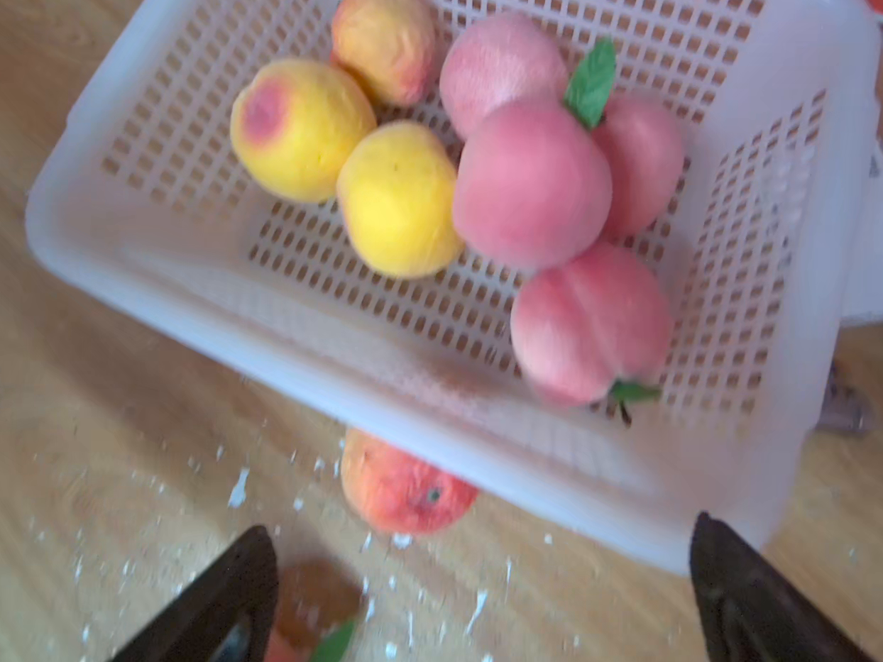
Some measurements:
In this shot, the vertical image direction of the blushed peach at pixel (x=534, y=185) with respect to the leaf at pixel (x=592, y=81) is down.
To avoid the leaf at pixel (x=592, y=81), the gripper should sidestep left.
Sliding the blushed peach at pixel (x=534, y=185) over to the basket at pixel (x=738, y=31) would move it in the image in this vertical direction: up.
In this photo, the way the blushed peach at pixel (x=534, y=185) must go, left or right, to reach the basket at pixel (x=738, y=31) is right.
